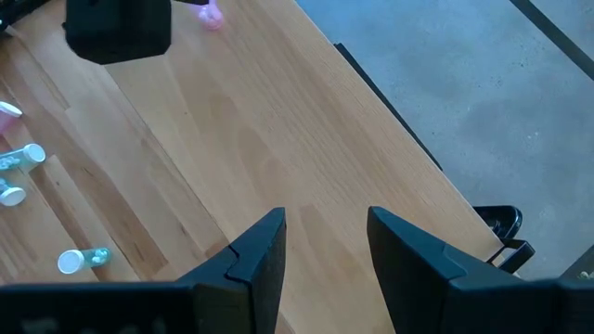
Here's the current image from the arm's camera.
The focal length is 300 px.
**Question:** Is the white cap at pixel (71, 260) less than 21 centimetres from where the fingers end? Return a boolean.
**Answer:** false

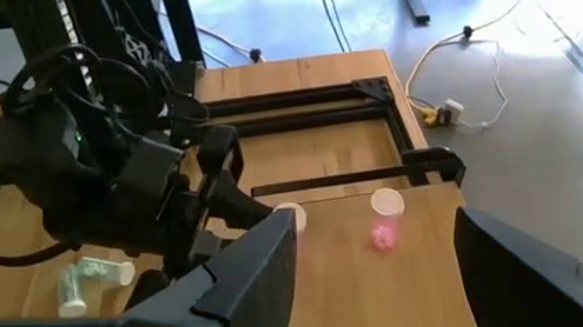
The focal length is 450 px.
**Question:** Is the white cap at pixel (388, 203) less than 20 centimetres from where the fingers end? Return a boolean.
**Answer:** false

